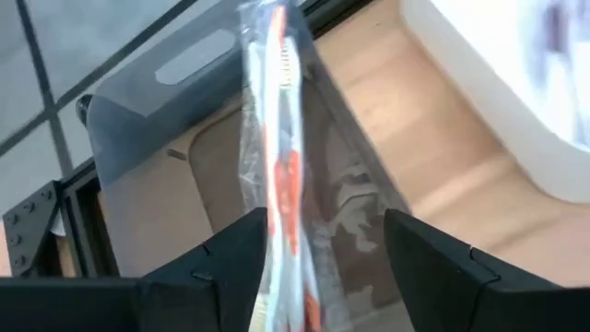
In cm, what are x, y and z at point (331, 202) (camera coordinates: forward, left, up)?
(20.5, -2.3, -2.3)

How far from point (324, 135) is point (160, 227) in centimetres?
15.0

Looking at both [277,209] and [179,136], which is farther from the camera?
[179,136]

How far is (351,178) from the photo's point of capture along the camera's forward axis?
0.205 meters

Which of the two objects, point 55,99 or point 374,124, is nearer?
point 374,124

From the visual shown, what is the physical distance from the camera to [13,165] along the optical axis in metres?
1.561

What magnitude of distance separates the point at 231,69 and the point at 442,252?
7.33 inches

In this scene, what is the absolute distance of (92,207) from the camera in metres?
0.254

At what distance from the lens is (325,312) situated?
190 mm

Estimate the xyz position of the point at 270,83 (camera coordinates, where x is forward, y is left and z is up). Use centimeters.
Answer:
(15.5, 1.4, 4.4)

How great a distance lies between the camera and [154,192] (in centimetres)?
24.8

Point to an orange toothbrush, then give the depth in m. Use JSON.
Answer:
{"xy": [281, 138], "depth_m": 0.159}

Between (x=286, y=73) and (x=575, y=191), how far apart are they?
156mm

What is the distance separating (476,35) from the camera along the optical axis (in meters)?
0.193

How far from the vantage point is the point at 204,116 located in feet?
0.808

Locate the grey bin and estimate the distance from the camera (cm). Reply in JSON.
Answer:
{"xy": [185, 121], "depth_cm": 24.1}

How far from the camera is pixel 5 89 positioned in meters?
1.717

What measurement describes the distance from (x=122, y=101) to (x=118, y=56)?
1619 mm

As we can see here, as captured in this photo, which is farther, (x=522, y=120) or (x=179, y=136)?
(x=179, y=136)
